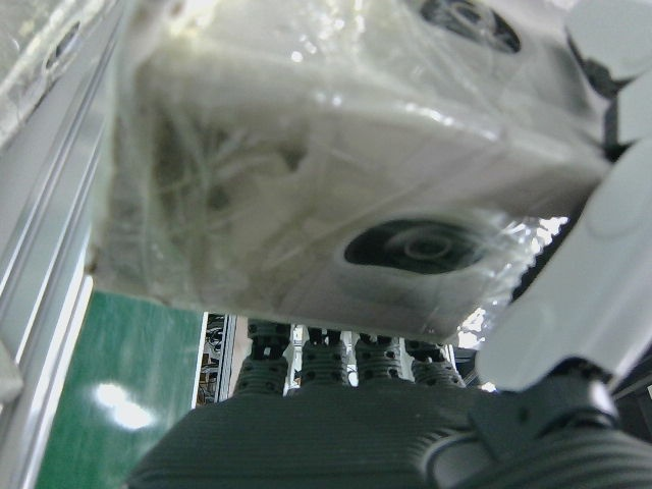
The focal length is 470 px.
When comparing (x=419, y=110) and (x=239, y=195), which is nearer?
(x=419, y=110)

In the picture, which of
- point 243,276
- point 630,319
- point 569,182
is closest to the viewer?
point 630,319

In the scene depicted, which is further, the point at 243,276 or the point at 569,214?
the point at 243,276

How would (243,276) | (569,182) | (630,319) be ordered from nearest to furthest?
(630,319) < (569,182) < (243,276)

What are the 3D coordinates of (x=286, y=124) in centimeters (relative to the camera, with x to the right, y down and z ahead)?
(-1.0, -3.0, 11.4)

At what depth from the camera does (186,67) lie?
0.341 feet

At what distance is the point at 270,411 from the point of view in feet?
0.410

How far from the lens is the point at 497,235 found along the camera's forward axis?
14.8cm

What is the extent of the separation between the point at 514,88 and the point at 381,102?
0.045 meters

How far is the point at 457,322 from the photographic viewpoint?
18.6cm

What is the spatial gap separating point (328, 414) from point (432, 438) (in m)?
0.027

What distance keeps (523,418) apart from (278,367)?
4.12 inches

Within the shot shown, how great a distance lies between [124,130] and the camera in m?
0.173

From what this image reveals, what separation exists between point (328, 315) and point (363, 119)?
0.089 m

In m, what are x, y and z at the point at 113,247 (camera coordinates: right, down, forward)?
(-0.096, 0.000, 0.212)

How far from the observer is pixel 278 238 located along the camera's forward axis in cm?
14.6

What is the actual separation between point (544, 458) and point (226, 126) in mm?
102

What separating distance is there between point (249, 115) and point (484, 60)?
0.070 meters

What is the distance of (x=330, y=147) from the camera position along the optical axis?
119 mm

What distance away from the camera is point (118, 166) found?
187mm

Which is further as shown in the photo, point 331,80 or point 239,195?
point 239,195

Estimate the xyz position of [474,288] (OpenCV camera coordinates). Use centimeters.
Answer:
(5.2, 1.5, 16.8)

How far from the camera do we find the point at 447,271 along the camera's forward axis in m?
0.162
